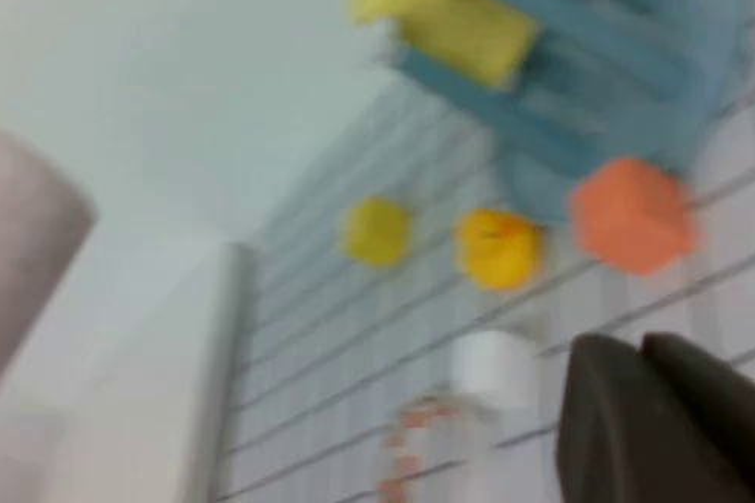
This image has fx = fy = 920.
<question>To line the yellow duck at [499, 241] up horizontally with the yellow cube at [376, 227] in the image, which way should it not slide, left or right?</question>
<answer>right</answer>
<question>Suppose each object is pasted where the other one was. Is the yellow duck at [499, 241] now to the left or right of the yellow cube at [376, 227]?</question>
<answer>left</answer>
